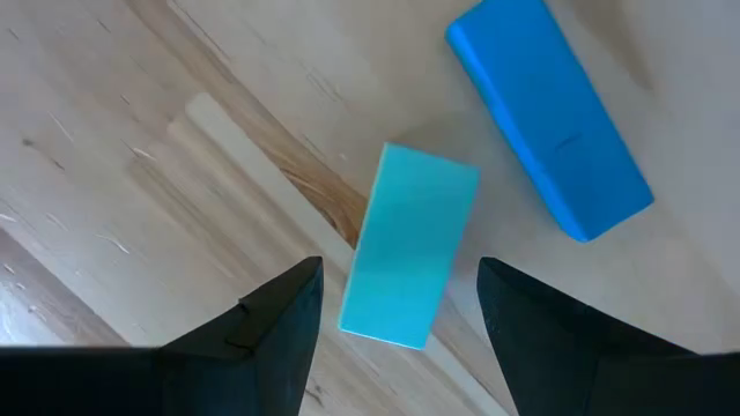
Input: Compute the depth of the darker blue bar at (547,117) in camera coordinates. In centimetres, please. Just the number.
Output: 10.3
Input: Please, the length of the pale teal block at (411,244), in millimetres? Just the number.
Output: 58
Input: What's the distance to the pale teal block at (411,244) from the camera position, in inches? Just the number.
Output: 4.3
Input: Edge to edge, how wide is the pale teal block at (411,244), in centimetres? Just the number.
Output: 2.9
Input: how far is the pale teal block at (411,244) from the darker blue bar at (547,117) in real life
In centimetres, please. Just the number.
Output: 5.2
